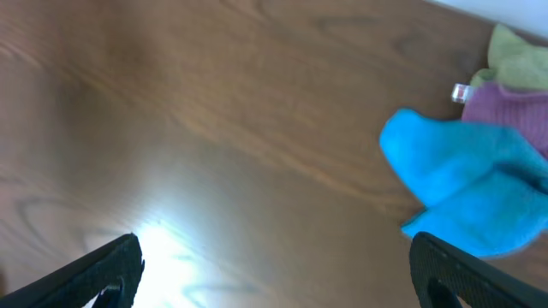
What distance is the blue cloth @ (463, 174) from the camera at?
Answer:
approx. 37.8 cm
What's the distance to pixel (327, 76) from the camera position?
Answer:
approx. 44.8 cm
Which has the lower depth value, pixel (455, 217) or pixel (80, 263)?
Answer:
pixel (80, 263)
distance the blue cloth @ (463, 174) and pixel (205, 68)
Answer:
approx. 41.8 cm
